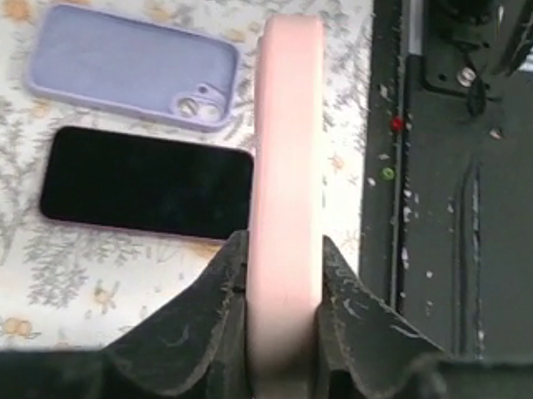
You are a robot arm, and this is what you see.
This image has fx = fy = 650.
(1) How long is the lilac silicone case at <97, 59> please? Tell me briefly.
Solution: It's 5.9 inches long.
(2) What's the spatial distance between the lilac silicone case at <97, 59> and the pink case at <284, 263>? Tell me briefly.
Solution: Roughly 16.4 inches.
